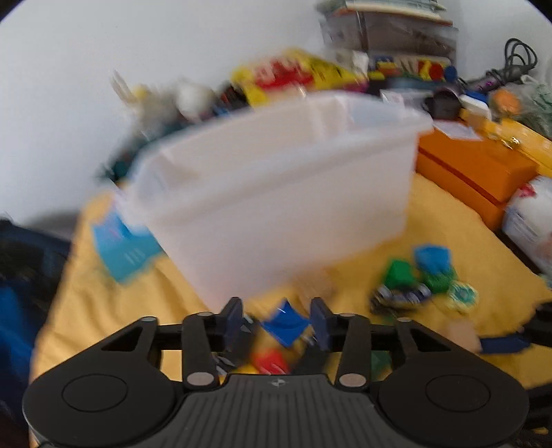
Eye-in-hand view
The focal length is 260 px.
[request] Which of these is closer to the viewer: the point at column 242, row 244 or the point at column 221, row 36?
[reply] the point at column 242, row 244
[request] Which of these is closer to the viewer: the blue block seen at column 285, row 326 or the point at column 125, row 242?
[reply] the blue block seen at column 285, row 326
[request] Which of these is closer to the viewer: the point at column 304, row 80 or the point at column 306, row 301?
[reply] the point at column 306, row 301
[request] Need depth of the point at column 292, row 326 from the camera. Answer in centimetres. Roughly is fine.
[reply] around 21 centimeters
